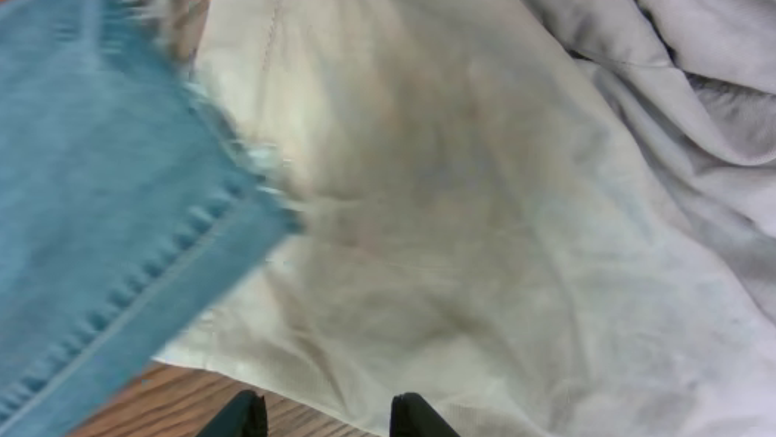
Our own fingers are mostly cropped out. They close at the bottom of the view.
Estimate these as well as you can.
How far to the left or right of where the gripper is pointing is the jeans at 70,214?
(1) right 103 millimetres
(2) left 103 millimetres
2
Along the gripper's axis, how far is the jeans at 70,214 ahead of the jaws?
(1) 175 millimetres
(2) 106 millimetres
2
